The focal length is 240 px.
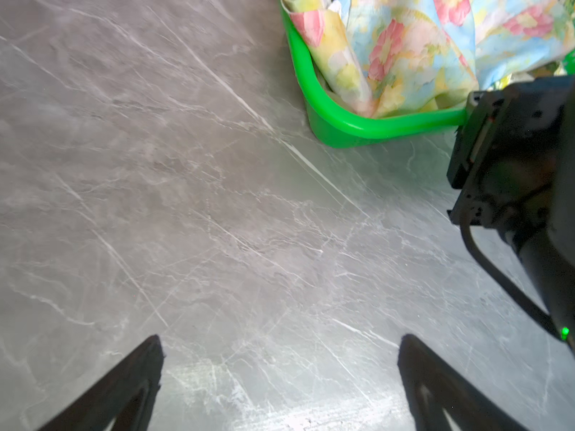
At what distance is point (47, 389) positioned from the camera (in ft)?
0.684

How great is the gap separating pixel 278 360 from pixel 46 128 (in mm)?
334

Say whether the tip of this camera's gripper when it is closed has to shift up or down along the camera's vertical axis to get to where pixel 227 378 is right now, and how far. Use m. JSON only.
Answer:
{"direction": "down", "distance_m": 0.095}

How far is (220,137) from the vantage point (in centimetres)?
27.9

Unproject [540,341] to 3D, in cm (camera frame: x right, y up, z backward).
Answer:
(28.9, -13.4, -28.4)

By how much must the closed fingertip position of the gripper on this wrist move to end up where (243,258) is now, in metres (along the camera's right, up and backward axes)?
(-0.044, 0.008, -0.160)

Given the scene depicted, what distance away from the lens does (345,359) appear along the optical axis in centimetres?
24.9

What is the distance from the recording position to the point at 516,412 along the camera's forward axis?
26.3cm

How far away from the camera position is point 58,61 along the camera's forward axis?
0.270 meters

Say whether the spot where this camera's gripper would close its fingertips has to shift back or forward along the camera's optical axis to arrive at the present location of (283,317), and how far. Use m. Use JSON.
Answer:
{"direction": "forward", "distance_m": 0.154}

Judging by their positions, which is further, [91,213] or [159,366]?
[91,213]

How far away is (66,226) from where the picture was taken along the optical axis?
237 mm

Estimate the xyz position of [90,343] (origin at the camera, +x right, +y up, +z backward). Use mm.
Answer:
(-181, -110, -220)

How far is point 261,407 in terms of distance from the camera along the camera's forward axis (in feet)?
0.753

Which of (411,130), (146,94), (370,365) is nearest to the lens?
(411,130)

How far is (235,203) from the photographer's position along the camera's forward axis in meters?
0.266

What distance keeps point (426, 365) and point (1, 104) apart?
1.392 ft

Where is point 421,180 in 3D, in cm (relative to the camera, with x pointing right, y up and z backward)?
(16.7, 4.1, -30.6)

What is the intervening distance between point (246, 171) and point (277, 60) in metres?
0.151

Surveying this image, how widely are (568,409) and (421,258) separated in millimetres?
213

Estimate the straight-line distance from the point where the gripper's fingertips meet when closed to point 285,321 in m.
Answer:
0.162

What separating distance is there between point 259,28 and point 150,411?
14.94 inches

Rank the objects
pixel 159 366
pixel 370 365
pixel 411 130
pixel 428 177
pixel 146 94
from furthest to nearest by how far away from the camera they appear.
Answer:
pixel 428 177, pixel 146 94, pixel 370 365, pixel 411 130, pixel 159 366

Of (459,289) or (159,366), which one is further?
(459,289)

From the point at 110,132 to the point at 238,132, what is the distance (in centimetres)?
13.9

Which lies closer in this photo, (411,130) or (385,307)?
(411,130)

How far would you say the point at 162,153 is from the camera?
0.871 feet
